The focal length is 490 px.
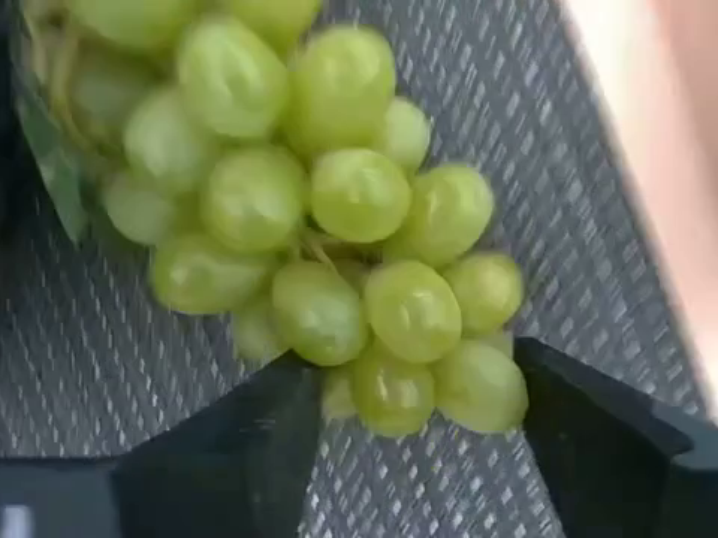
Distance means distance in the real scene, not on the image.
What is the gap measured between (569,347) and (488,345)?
0.139 ft

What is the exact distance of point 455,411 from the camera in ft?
0.305

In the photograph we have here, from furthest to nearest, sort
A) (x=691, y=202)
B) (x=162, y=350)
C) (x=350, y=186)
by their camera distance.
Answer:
(x=162, y=350) > (x=691, y=202) > (x=350, y=186)

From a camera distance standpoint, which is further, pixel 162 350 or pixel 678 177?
pixel 162 350

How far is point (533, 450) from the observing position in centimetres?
9.4

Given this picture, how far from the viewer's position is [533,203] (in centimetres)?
12.5

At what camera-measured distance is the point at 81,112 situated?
92 millimetres

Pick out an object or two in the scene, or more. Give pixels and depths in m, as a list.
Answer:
- grey mat (503, 136): 0.125 m
- grapes (326, 224): 0.085 m

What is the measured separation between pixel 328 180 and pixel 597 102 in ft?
0.268

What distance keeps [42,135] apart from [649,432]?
0.398 feet

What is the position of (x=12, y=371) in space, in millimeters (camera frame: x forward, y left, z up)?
(154, 108, -32)

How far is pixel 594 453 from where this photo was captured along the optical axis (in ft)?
0.239

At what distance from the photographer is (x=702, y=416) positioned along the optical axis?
4.70 inches

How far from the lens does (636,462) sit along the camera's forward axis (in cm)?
6.3

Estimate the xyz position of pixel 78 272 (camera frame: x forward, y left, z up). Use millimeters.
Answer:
(149, 84, -1)

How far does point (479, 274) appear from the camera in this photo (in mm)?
94

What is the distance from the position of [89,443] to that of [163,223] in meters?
0.094
